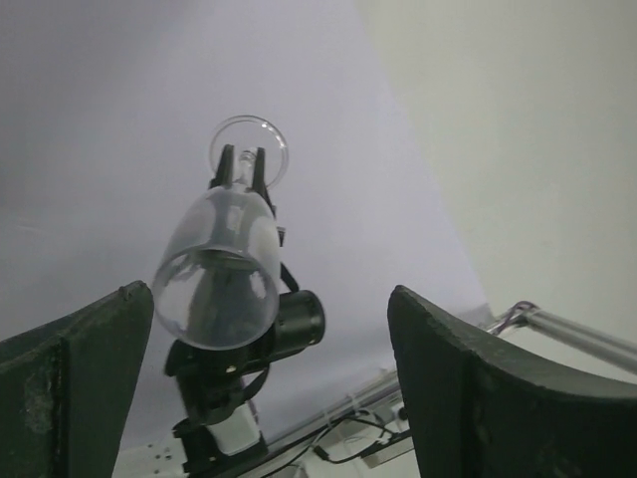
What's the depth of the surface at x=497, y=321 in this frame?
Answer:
approx. 85.7 cm
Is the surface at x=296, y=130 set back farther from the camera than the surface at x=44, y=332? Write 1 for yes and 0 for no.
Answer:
1
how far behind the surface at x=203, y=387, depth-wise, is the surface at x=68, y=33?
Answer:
approx. 27.5 cm
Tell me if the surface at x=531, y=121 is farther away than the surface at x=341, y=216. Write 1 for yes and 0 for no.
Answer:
1
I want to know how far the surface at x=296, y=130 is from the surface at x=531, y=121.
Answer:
approx. 56.8 cm
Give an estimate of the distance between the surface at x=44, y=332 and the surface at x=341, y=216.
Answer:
approx. 70.3 cm
